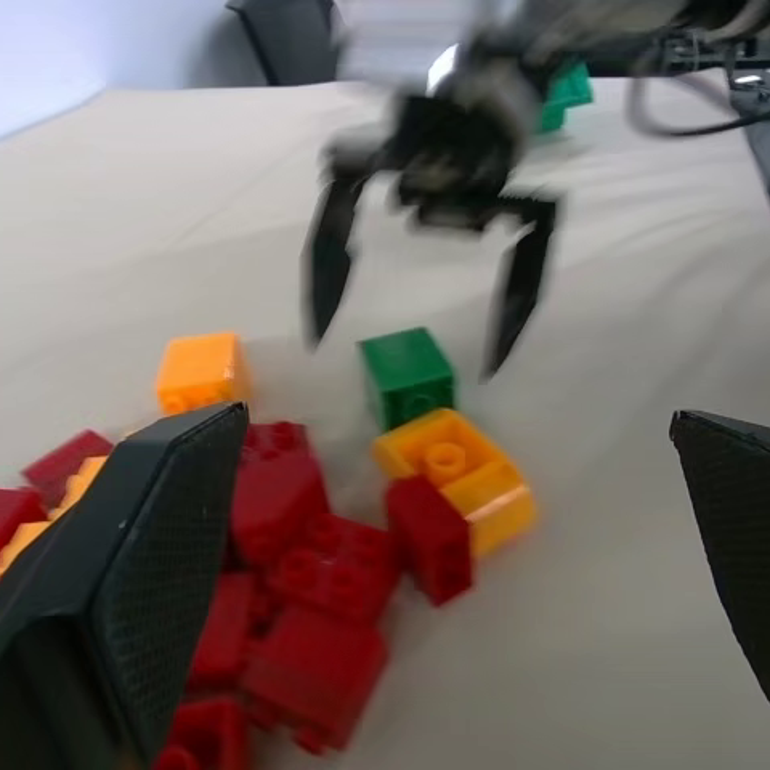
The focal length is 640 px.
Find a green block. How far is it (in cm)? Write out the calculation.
Position in the image: (411, 380)
Edges: (367, 388), (448, 361)
Size in the image = √((448 − 367)² + (388 − 361)²) = 85 px
True size ≈ 3.4 cm
Distance = focal length × true size ÷ size in the image = 640 × 3.4 ÷ 85 = 25.6 cm
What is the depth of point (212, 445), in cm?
8.6
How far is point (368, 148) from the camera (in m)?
0.245
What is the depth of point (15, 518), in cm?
20.5
